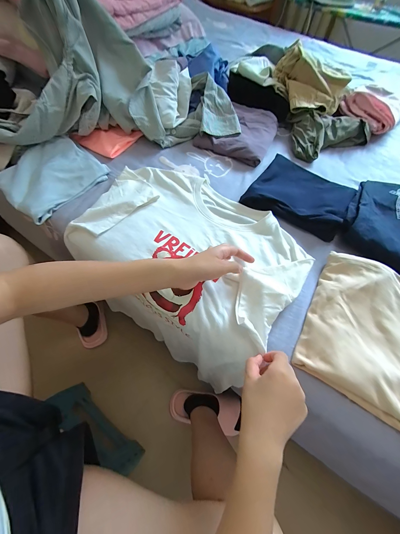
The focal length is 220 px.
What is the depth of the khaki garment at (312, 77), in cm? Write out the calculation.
Edge pixels: (276, 63), (338, 106)
Physical size ≈ 21.6 cm
Apparent size = sqrt((338 - 276)^2 + (106 - 63)^2) = 75 px
Distance = focal length * physical size / apparent size = 220 * 21.6 / 75 = 63.4 cm
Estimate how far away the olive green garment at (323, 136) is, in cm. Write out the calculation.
Edge pixels: (291, 138), (369, 129)
Physical size ≈ 22.2 cm
Apparent size = sqrt((369 - 291)^2 + (138 - 129)^2) = 79 px
Distance = focal length * physical size / apparent size = 220 * 22.2 / 79 = 61.8 cm
